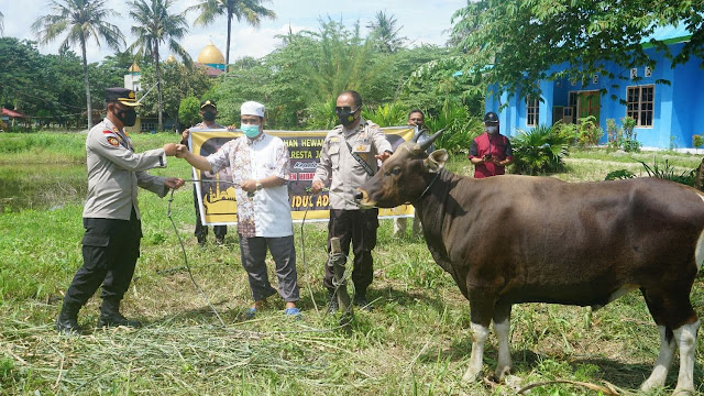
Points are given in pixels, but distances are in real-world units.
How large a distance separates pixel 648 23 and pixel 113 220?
18.0 feet

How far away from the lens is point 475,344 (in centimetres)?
414

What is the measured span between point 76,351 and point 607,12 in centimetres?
602

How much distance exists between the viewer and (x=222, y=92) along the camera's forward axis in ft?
95.4

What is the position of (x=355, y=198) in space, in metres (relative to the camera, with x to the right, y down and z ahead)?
(0.03, 0.00, 4.45)

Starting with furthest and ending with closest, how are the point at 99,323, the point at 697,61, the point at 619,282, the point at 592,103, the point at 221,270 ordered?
the point at 592,103 > the point at 697,61 > the point at 221,270 > the point at 99,323 > the point at 619,282

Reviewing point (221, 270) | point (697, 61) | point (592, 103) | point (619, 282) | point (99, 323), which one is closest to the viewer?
point (619, 282)

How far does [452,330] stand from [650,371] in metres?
1.57

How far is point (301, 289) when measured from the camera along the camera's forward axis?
20.7 ft

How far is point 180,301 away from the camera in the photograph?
19.5 feet

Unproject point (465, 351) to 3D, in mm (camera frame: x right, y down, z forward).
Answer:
(937, 1263, 4680)

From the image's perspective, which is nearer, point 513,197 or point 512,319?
point 513,197

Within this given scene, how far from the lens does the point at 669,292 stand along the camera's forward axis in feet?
12.3

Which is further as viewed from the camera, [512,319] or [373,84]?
[373,84]

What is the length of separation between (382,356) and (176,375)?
1.54 metres

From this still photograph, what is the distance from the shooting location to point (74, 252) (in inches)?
294

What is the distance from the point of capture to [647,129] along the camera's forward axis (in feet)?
65.9

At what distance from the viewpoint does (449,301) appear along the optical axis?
19.1 ft

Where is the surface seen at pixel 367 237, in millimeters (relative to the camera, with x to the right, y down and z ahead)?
(156, 381, 5543)

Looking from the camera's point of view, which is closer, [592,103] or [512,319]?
[512,319]

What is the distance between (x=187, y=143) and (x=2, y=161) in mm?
25480

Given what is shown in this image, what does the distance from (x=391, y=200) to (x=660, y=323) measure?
205cm

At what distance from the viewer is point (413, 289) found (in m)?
6.23
